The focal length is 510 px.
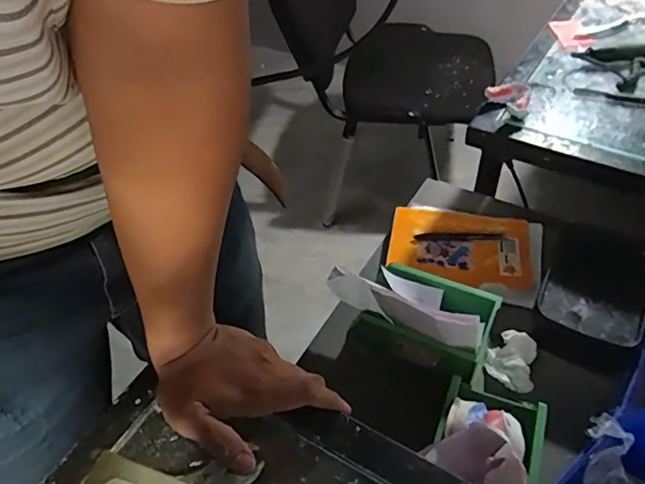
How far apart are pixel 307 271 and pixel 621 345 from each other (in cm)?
97.9

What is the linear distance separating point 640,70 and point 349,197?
107.1 centimetres

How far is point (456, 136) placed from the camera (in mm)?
1719

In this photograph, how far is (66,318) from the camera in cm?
48.8

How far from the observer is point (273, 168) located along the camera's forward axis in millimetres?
571

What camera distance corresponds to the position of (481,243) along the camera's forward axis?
0.758m

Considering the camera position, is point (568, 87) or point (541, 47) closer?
point (568, 87)

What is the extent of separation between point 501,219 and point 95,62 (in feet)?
2.165

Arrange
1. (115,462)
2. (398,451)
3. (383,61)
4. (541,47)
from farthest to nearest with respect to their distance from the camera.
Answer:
(383,61) → (541,47) → (398,451) → (115,462)

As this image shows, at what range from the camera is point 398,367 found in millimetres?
669

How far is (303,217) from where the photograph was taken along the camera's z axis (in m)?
1.602

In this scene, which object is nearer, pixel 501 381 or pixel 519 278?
pixel 501 381

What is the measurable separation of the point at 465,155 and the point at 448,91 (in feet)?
1.335

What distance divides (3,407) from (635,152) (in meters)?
0.764

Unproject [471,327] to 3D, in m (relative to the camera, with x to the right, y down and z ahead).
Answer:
(0.162, 0.093, 0.551)

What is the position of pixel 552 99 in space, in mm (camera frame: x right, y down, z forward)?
(339, -211, 745)

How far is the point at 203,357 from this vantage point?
436 millimetres

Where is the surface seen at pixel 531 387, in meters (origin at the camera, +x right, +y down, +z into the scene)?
(0.251, 0.174, 0.611)

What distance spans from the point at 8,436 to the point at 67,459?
112 millimetres

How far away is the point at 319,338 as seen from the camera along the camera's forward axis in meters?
0.685

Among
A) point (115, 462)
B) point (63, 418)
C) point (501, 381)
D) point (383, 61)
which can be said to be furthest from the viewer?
point (383, 61)

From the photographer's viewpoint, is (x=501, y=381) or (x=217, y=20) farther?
(x=501, y=381)

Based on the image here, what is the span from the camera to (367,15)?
1578mm
